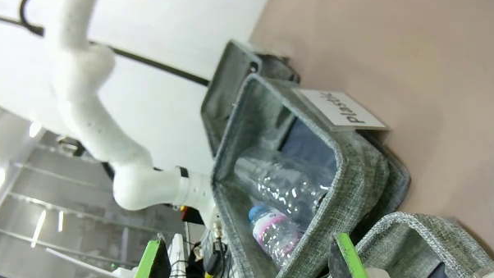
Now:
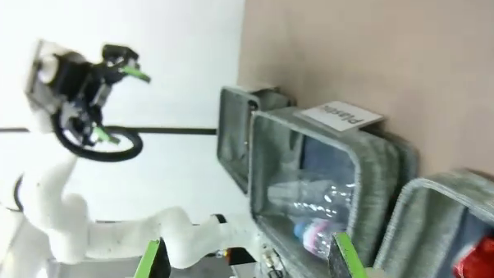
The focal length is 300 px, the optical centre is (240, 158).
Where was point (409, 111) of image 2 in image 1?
[416, 133]
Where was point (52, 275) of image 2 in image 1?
[10, 179]
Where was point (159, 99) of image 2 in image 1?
[166, 34]
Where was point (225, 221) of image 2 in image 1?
[187, 176]
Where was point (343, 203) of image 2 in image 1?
[308, 204]
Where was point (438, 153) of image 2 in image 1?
[433, 191]
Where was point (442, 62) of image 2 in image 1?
[473, 95]
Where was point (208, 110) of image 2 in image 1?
[208, 58]
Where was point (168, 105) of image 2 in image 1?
[173, 43]
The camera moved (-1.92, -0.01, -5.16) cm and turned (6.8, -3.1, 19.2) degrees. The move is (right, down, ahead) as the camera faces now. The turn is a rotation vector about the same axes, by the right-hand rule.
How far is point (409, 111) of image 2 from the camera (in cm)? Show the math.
Match in image 1: (416, 133)
Lens distortion: too large to triangulate
Depth ≈ 33.1 cm
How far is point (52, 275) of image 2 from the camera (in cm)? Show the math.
Match in image 1: (10, 179)
Lens distortion: too large to triangulate
Depth ≈ 285.7 cm
